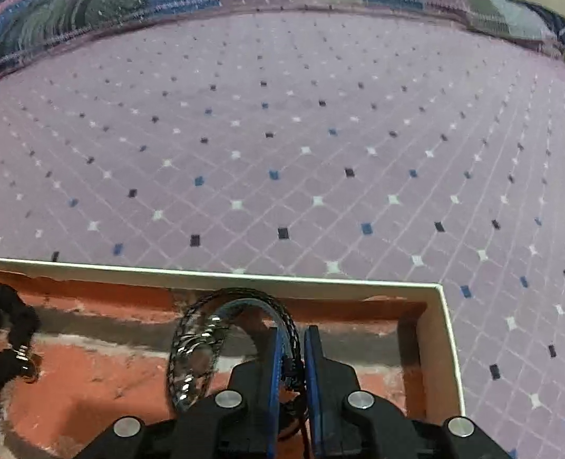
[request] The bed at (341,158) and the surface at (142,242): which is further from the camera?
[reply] Probably the bed at (341,158).
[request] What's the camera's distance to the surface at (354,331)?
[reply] I'd estimate 155mm.
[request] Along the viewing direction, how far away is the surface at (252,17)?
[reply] Somewhere near 572mm.
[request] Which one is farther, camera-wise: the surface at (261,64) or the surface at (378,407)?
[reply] The surface at (261,64) lies farther out.
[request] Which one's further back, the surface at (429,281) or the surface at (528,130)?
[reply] The surface at (528,130) lies farther out.
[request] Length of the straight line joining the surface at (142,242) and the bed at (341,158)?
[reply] Roughly 155mm.
